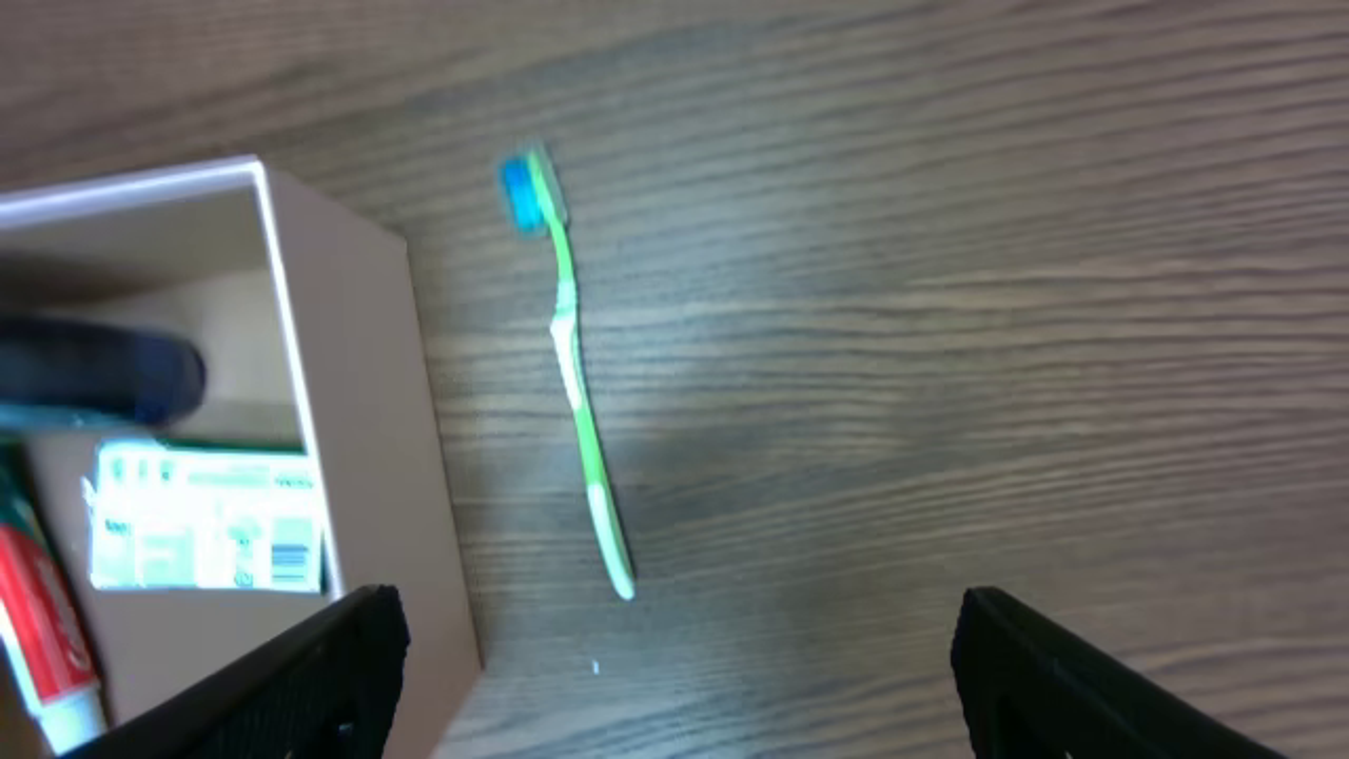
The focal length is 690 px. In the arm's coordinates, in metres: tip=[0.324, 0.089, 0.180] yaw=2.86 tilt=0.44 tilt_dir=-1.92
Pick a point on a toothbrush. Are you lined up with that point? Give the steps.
Toothbrush: pixel (532, 188)
Where the gripper would land: (655, 464)
Gap right in the image ≈ -0.052 m
Gap up in the image ≈ 0.114 m
Image right, in the arm's axes = (cos(yaw), sin(yaw)) = (cos(2.86), sin(2.86)) = (-0.961, 0.278)
Image up, in the arm's axes = (-sin(yaw), cos(yaw)) = (-0.278, -0.961)
Move = gap right × image right + gap up × image up = -0.052 × (-0.961, 0.278) + 0.114 × (-0.278, -0.961) = (0.018, -0.124) m
New position = tip + move = (0.324, 0.089) + (0.018, -0.124) = (0.342, -0.035) m
Distance to move = √(0.018² + (-0.124)²) = 0.125 m
Lined up (within 0.02 m)? 0.125 ≥ 0.02, so no
